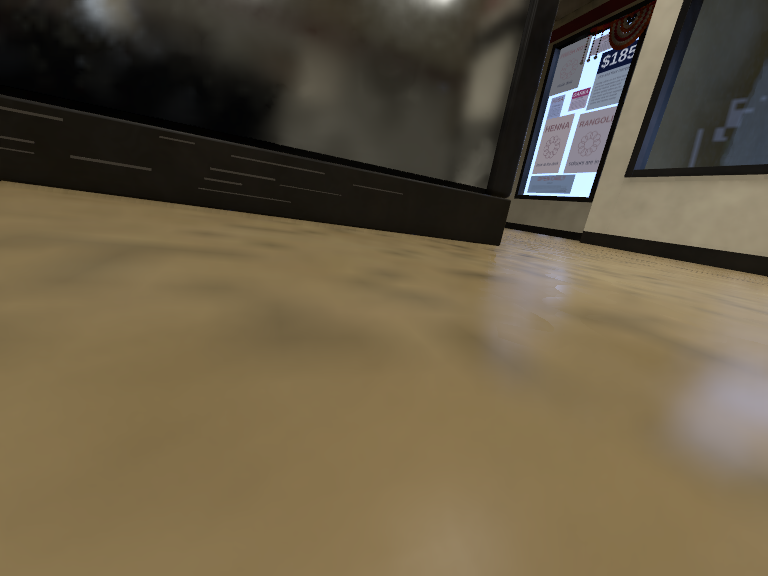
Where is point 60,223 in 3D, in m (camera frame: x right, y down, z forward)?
(-0.196, -0.039, 0.189)

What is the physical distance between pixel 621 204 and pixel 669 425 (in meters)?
3.077

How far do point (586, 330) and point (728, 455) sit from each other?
8.1cm

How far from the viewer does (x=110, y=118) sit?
14.38 inches

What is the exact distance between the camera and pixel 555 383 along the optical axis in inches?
3.54

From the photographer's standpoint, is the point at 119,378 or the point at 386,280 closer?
the point at 119,378

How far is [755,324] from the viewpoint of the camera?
234mm

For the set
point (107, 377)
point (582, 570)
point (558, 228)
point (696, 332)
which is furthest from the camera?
point (558, 228)

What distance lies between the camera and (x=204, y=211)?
1.242ft

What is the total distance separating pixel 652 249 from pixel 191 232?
2911 mm

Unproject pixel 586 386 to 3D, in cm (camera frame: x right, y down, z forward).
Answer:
(5.9, 2.9, 9.1)

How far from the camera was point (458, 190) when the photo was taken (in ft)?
1.797

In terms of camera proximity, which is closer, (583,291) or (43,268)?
(43,268)

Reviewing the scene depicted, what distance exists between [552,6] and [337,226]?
505 mm

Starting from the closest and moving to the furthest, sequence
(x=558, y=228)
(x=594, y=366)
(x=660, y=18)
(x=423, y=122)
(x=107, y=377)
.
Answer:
1. (x=107, y=377)
2. (x=594, y=366)
3. (x=423, y=122)
4. (x=660, y=18)
5. (x=558, y=228)

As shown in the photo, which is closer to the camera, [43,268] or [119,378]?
[119,378]

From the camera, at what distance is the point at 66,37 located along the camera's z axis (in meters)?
0.338

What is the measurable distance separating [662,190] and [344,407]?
3.020 m

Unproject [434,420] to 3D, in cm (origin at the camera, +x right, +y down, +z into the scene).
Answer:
(1.1, 2.8, 6.5)

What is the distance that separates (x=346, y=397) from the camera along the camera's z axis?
0.068m

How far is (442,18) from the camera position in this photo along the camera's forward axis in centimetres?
46.2

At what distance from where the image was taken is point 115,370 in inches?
2.54

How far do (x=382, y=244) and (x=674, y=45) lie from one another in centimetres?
321.2
